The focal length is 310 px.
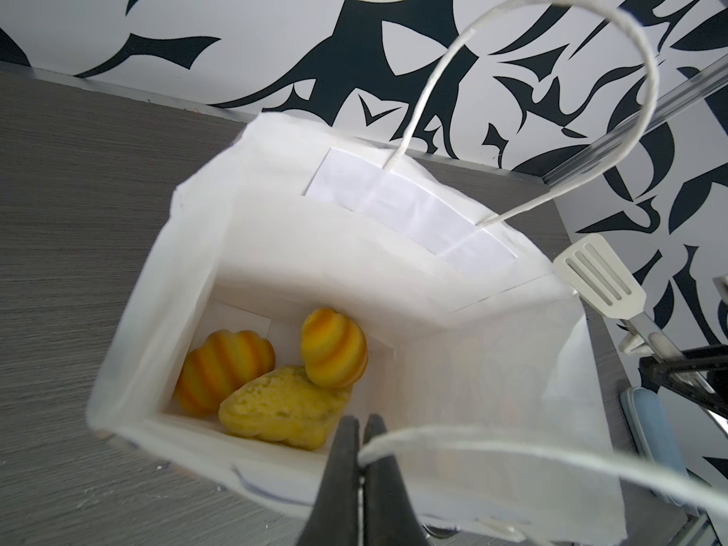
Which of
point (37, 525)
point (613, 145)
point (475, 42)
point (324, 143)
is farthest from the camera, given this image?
point (613, 145)

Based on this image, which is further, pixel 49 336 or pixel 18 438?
pixel 49 336

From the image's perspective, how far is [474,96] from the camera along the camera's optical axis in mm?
531

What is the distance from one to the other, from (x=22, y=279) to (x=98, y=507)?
19.9cm

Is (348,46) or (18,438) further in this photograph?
(348,46)

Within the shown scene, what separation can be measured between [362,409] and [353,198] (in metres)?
0.254

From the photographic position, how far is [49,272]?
0.912 ft

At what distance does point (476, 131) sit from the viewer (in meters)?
0.609

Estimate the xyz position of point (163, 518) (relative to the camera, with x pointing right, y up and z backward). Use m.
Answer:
(-0.175, -0.199, -0.265)

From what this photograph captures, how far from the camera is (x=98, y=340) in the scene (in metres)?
0.279

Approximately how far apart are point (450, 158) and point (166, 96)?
1.739ft

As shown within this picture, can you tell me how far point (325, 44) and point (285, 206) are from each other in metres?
0.319

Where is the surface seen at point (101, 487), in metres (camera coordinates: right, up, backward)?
(-0.220, -0.167, -0.252)

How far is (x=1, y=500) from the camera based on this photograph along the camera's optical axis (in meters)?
0.225

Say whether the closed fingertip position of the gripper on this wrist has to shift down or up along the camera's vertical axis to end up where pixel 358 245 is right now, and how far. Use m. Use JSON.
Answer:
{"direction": "up", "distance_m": 0.066}

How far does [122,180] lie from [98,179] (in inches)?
0.84

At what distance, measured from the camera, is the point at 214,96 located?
16.63 inches

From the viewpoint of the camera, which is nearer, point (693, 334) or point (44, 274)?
point (44, 274)

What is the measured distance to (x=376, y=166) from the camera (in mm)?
164

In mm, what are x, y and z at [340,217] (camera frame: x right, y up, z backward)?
(-15, 34, -198)

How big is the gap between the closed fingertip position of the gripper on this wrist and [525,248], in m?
0.145

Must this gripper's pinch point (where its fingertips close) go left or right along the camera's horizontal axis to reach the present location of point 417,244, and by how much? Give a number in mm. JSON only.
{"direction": "right", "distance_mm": 39}

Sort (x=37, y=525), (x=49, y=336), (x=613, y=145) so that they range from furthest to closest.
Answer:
1. (x=613, y=145)
2. (x=49, y=336)
3. (x=37, y=525)

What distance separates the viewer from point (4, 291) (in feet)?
0.851

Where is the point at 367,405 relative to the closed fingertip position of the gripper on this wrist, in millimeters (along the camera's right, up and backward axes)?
(7, -93, -255)

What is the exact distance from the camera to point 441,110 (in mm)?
539

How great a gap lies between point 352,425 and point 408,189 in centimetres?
12.2
